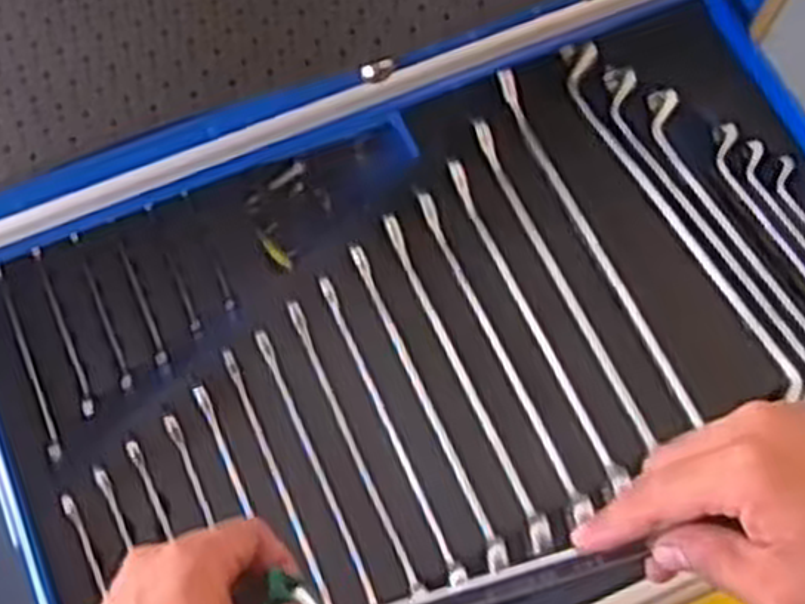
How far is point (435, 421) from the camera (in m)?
0.72
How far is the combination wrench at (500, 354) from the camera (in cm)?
74.4
